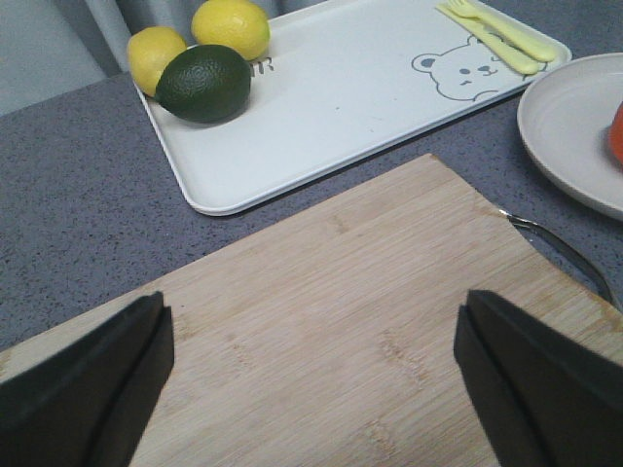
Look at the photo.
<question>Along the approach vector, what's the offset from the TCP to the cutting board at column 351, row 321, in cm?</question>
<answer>Approximately 14.3 cm.</answer>
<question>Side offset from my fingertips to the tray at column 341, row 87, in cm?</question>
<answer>3.4 cm to the right or so.</answer>
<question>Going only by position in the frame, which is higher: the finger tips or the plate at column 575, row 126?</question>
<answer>The plate at column 575, row 126 is higher in the frame.</answer>
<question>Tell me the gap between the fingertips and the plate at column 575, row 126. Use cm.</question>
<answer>36.0 cm in a straight line.</answer>
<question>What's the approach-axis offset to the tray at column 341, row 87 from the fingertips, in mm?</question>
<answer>Approx. 379 mm.</answer>
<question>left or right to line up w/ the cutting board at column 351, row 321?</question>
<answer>Right, I think.</answer>
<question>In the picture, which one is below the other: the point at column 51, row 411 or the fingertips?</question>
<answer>In the picture, the point at column 51, row 411 is below the fingertips.</answer>
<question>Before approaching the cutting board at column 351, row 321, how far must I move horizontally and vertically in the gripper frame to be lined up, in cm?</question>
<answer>Shift 2.6 cm to the right and 8.5 cm down.</answer>
